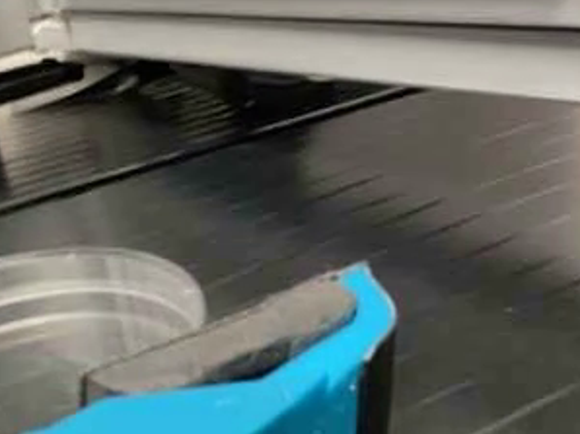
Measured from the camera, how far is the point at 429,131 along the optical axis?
348mm

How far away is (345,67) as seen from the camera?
0.288 metres

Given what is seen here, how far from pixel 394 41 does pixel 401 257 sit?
0.069 m

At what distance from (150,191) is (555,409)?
0.190 m

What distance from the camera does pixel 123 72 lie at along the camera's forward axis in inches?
19.24

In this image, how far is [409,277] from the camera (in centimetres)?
23.7

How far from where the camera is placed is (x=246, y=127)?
39.0 cm

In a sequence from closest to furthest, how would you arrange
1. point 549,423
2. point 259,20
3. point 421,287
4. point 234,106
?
point 549,423 → point 421,287 → point 259,20 → point 234,106

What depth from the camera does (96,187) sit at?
0.344 meters

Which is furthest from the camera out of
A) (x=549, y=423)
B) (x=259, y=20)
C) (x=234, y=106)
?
(x=234, y=106)

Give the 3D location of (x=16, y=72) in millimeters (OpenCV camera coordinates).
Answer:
(-143, -75, 451)

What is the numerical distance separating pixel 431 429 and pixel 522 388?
2.3 centimetres

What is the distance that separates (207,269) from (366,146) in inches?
4.23

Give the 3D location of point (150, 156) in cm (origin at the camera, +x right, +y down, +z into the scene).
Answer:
(-5.9, -2.6, 36.8)

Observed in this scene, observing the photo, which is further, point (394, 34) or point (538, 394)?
point (394, 34)

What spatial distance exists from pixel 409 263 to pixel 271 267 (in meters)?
0.040

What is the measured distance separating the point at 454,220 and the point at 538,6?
0.227 feet

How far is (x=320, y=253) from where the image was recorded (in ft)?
0.848

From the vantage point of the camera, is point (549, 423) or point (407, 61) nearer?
point (549, 423)

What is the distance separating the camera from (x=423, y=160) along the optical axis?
31.9 centimetres

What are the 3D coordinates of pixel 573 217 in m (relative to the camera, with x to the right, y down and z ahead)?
(0.082, 0.000, 0.258)

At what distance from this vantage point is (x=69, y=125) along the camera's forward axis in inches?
17.23

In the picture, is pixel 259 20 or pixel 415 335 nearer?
pixel 415 335
